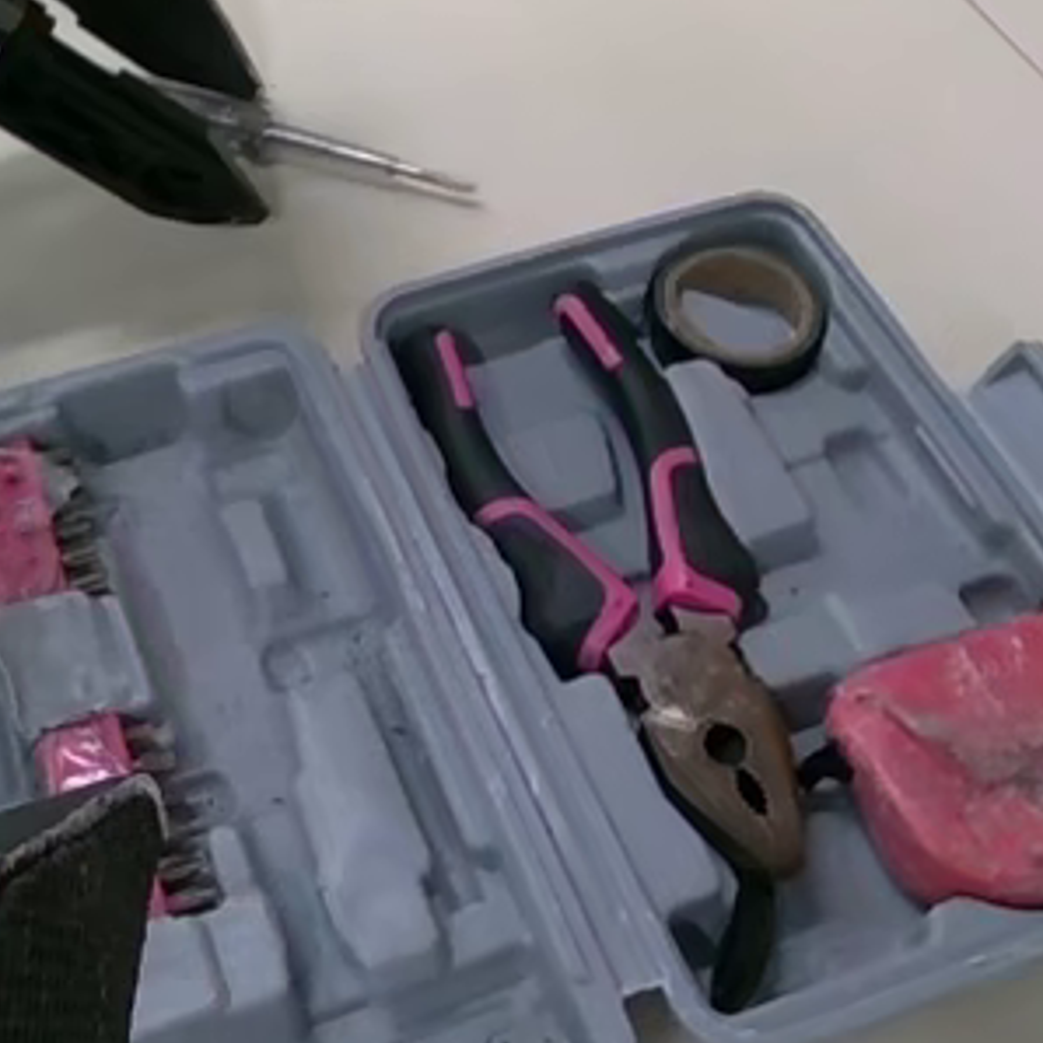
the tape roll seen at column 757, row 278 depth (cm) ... 35
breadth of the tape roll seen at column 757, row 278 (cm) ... 4
